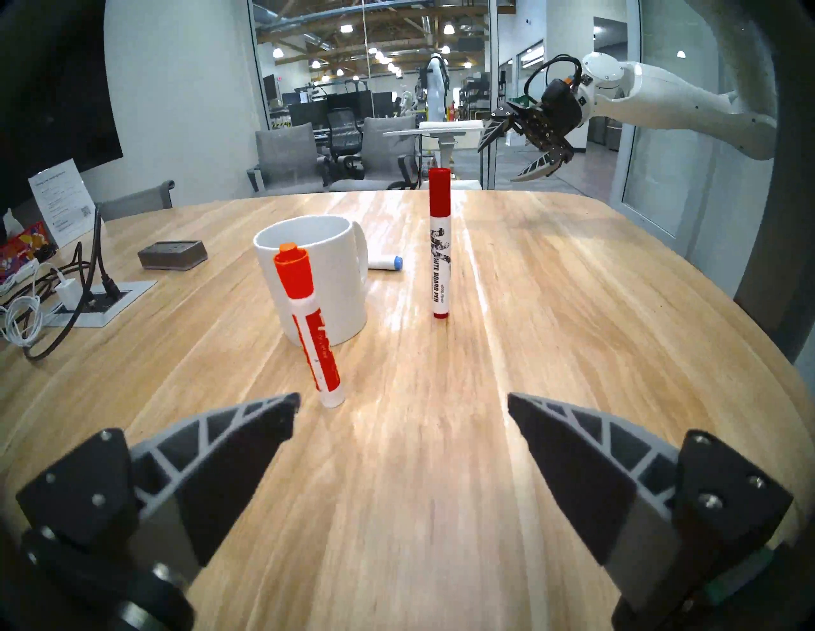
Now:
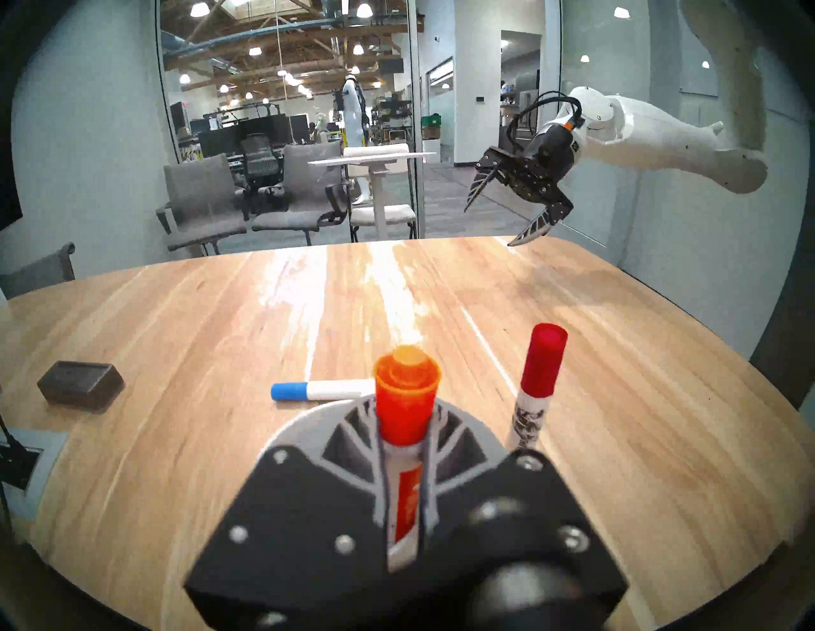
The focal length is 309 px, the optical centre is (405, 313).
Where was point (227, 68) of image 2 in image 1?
[319, 44]
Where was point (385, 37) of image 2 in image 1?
[477, 17]
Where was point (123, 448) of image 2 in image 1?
[198, 283]
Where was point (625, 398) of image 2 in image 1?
[567, 288]
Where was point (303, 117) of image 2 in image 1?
[389, 94]
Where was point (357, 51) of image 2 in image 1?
[448, 31]
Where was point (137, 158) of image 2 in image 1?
[231, 121]
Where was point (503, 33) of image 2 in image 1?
[596, 20]
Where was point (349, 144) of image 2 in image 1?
[428, 119]
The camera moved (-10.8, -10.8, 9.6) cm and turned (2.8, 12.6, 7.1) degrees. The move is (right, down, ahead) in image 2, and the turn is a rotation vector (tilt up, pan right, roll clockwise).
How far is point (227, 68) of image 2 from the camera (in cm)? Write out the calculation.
Same point in image 1: (319, 44)
Lens distortion: too large to triangulate
Estimated depth ≈ 440.5 cm
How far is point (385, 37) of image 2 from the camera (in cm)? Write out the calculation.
Same point in image 1: (477, 17)
Lens distortion: too large to triangulate
Estimated depth ≈ 466.5 cm
